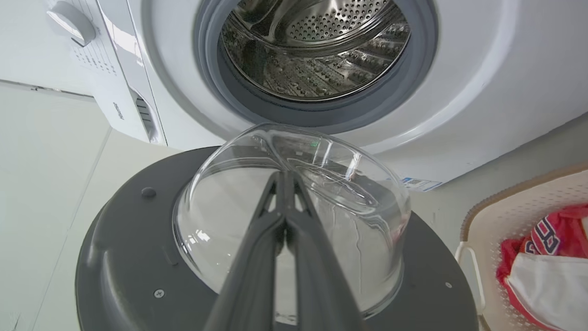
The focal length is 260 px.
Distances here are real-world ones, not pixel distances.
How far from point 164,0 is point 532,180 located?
1.830 ft

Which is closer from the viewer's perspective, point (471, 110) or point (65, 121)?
point (471, 110)

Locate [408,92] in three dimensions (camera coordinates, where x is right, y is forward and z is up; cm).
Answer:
(18.3, 41.8, 11.7)

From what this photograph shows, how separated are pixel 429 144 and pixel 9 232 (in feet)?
5.161

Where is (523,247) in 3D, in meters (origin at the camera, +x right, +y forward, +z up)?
(0.390, 0.439, -0.139)

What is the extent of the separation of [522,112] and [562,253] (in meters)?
0.226

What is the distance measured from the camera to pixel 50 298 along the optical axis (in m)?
0.905

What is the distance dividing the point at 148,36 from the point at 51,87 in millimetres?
1467

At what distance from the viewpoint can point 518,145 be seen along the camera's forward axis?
51.3 centimetres

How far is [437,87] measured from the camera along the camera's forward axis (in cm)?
40.5

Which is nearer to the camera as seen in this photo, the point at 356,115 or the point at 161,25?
the point at 161,25

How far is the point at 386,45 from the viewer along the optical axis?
2.056 ft

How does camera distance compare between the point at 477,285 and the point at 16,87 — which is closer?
the point at 477,285

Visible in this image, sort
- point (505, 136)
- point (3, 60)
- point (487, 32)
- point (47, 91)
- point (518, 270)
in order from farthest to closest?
point (47, 91) → point (3, 60) → point (505, 136) → point (518, 270) → point (487, 32)

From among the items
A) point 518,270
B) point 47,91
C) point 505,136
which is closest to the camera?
point 518,270

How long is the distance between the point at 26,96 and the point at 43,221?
2.381 feet

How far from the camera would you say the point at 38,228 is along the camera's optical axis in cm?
100.3

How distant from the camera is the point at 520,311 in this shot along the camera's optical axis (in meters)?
0.412

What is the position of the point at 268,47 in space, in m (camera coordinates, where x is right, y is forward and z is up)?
(-0.073, 0.713, 0.333)

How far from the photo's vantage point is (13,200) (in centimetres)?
102.2

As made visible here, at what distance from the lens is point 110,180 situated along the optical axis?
115.3 centimetres

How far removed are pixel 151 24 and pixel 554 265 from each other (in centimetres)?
67.5

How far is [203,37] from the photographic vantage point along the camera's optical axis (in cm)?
34.3
